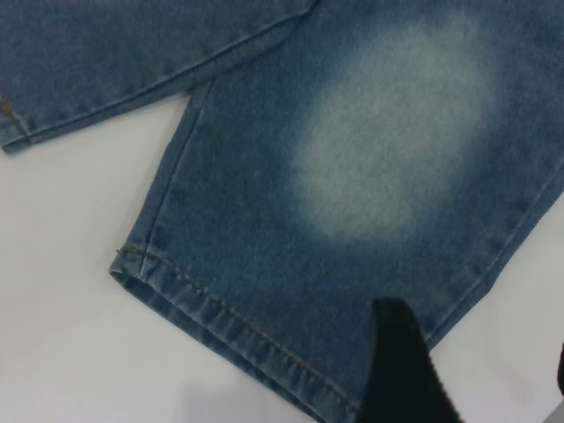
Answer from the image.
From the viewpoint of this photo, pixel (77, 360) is 316 mm away.
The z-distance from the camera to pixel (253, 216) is 329 mm.
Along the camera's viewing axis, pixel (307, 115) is 338 mm out.
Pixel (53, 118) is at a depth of 331 mm.
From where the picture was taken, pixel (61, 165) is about 331 mm away.
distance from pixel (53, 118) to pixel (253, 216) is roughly 135 mm
